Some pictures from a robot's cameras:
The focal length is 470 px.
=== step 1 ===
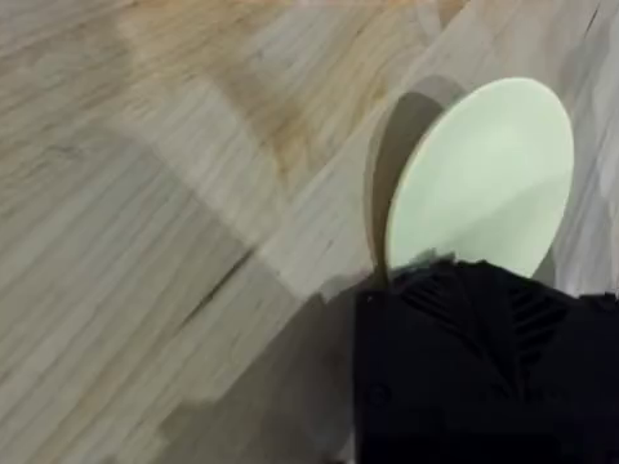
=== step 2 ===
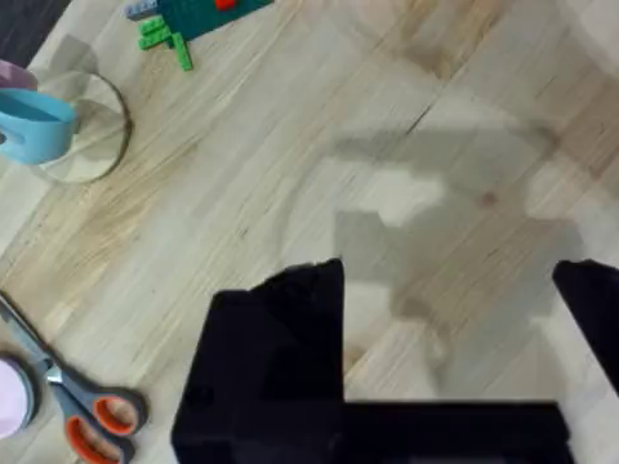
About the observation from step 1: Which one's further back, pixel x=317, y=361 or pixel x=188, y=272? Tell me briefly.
Pixel x=317, y=361, by depth.

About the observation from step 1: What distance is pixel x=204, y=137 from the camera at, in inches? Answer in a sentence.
It's roughly 4.9 inches from the lens.

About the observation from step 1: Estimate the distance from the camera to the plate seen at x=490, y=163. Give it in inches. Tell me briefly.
Maybe 7.5 inches.

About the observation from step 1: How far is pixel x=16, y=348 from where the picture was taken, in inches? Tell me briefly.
3.8 inches, roughly.

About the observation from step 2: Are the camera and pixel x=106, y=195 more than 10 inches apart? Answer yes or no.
Yes

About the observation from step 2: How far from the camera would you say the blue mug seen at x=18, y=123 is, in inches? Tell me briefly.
Depth: 12.8 inches.

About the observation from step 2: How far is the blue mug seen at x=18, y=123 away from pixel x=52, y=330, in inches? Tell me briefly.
Estimated: 8.8 inches.

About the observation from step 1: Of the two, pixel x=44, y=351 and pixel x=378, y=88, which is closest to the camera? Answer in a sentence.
Pixel x=44, y=351 sits closer.

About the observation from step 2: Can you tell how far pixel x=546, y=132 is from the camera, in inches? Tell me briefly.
Depth: 13.9 inches.

